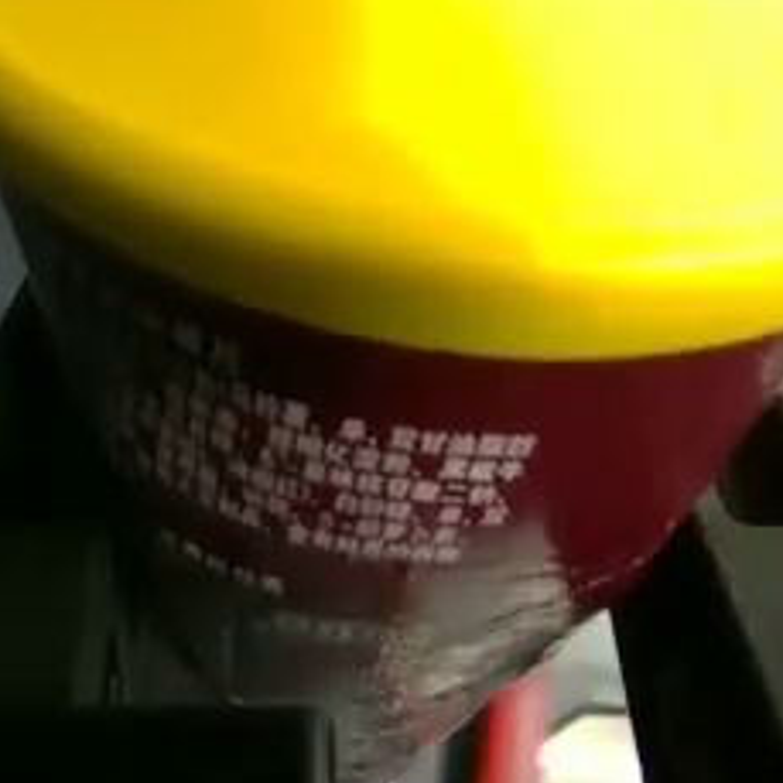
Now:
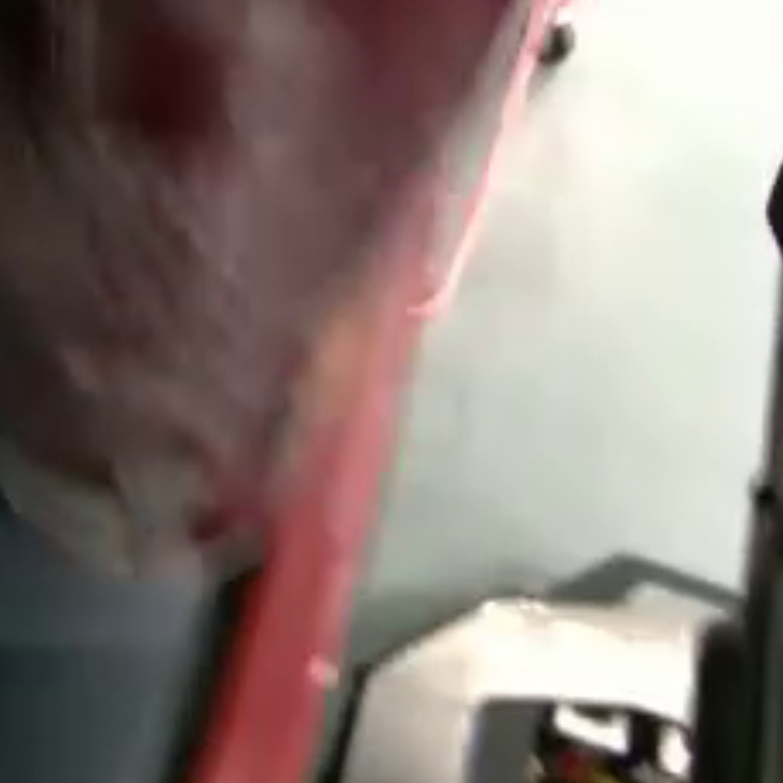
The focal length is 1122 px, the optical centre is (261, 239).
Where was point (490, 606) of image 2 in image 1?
[566, 722]
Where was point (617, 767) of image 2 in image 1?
out of view
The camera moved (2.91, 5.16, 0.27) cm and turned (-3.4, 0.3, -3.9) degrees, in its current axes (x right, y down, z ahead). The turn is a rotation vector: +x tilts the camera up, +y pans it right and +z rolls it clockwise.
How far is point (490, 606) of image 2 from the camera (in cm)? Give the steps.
Match in image 1: (566, 722)
Lens distortion: small
With the camera's turn undone = (566, 722) rotated by (3.4, -0.3, 3.9) degrees = (522, 663)
Shift in y = 663 - 606 = 57 px
Pixels from centre = 663 - 239 = 424 px
Depth = (focal length * move down - pixels from centre * move ahead) / shift = (1122 * 5.16 - 424 * 0.27) / 57 = (5789.52 - 114.48) / 57 = 5675.04 / 57 = 99.6 cm
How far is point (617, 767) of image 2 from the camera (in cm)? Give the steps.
Match in image 1: out of view, so can't triangulate
Depth ~ 96.4 cm
